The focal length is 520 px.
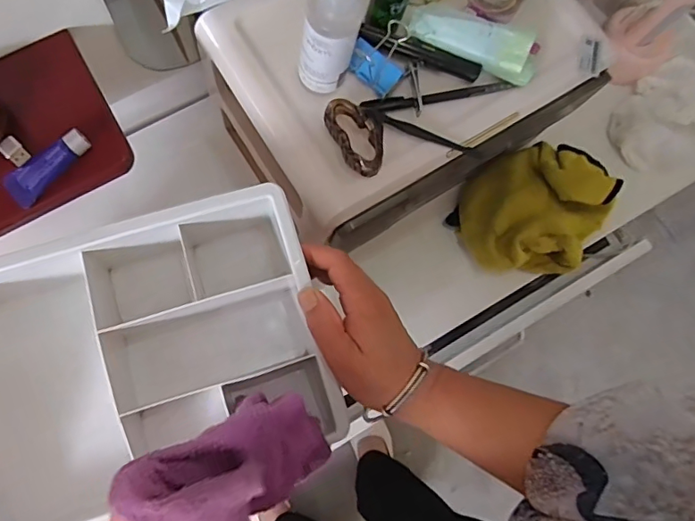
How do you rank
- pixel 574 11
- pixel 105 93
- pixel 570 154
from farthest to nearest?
pixel 570 154 > pixel 105 93 > pixel 574 11

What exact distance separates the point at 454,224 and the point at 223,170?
0.285 metres

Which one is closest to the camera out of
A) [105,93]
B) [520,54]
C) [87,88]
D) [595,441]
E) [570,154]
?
[595,441]

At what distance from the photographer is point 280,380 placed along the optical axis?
0.427 m

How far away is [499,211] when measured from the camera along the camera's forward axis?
2.007 feet

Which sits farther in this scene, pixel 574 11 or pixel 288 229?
pixel 574 11

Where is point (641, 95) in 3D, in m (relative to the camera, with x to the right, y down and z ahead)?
(0.370, -0.214, 0.700)

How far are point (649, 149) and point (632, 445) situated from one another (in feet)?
1.566

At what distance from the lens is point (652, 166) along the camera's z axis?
694 mm

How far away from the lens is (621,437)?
341 mm

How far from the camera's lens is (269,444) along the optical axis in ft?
0.947

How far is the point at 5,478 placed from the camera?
36.9 cm

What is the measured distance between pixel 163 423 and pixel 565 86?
45.6cm

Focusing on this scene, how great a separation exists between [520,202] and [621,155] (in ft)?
0.597

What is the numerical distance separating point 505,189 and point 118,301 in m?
0.437

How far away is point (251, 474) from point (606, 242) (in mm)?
627

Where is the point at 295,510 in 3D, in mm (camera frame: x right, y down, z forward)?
(-129, 568, 1225)

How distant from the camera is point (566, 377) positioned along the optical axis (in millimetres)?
1320

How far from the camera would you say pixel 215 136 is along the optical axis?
0.599 meters

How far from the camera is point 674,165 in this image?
713 millimetres

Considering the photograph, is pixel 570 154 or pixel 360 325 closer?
pixel 360 325

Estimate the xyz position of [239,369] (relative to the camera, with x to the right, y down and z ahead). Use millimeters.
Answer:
(-89, 87, 418)

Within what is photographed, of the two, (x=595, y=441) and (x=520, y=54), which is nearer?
(x=595, y=441)
